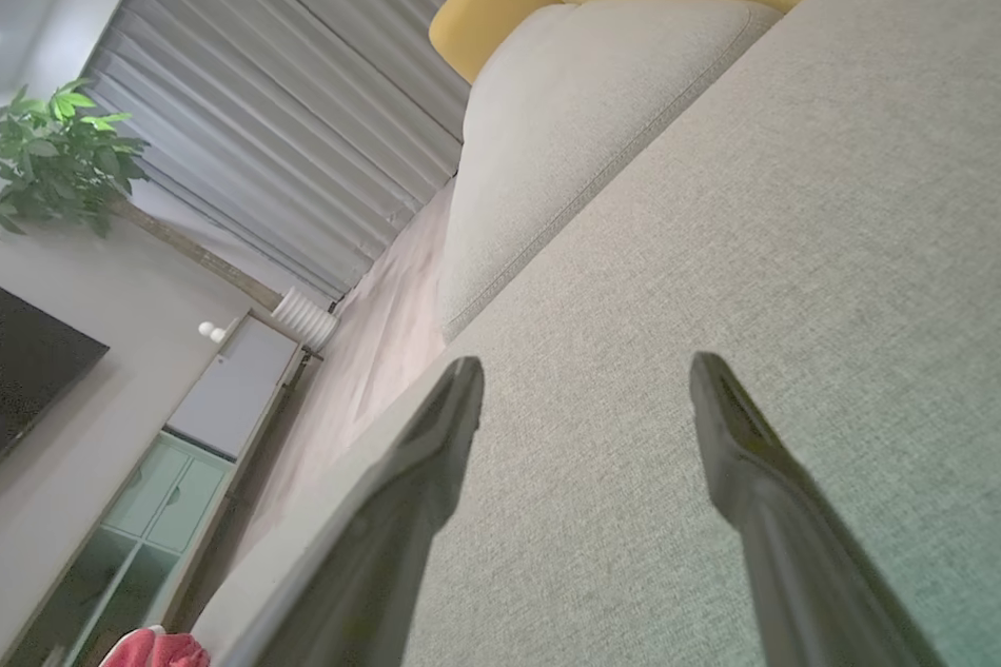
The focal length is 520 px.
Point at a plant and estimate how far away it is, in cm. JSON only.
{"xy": [53, 156], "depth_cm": 256.7}
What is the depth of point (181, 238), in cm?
308.9
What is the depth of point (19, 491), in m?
1.902
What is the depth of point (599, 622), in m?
0.179
